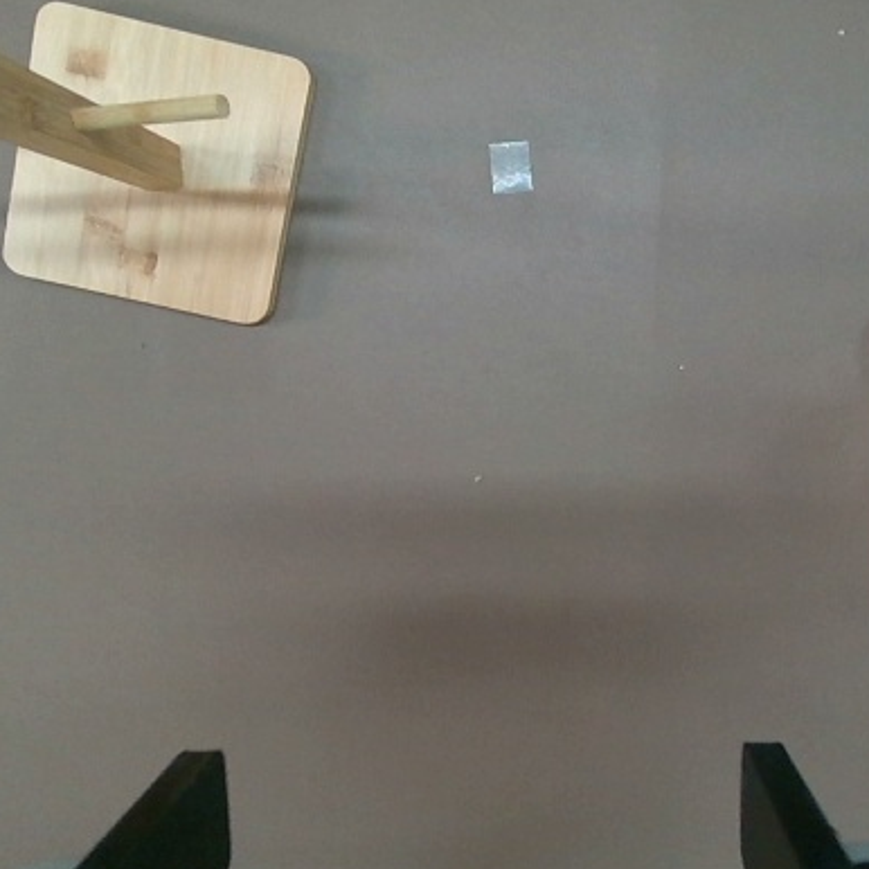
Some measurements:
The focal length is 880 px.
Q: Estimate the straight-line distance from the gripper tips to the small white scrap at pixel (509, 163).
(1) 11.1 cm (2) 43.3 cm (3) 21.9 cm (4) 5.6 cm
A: (2) 43.3 cm
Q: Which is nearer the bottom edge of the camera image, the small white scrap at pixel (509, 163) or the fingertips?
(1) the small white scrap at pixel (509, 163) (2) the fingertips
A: (2) the fingertips
